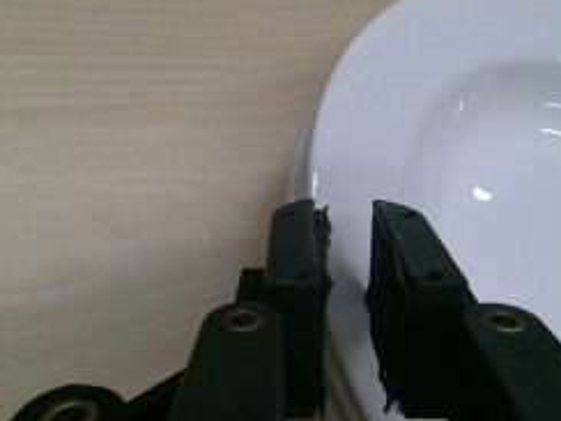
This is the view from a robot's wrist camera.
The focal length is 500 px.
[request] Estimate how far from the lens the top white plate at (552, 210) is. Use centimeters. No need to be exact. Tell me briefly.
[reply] Estimated at 18 cm.
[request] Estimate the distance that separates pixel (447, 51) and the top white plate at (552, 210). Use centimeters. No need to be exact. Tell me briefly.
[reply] About 7 cm apart.
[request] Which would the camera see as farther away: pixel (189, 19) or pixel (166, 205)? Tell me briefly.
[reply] Pixel (189, 19) lies farther out.
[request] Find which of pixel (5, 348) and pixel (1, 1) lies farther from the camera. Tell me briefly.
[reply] Pixel (1, 1), I'd say.
